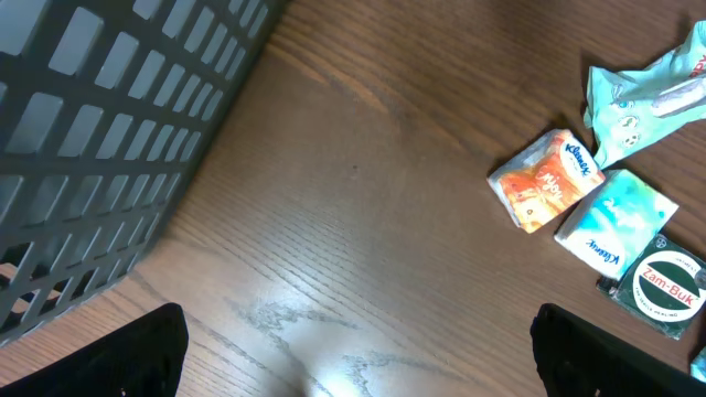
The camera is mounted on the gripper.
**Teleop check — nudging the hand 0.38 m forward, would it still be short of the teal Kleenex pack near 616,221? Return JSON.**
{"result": false}

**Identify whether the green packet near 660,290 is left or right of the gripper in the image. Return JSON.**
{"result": "right"}

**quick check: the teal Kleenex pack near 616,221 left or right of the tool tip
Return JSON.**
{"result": "right"}

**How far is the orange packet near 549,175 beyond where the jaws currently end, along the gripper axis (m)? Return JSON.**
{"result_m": 0.182}

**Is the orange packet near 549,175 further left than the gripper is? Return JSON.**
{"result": false}

